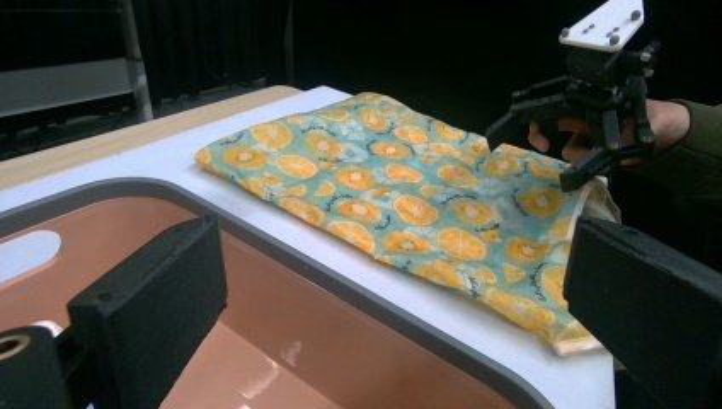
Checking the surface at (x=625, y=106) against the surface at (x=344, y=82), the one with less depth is the surface at (x=625, y=106).
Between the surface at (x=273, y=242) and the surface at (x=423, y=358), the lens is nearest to the surface at (x=423, y=358).
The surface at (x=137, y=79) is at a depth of 157.4 cm.
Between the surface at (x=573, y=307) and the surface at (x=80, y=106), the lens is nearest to the surface at (x=573, y=307).
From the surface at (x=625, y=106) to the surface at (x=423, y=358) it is 29.3 cm.
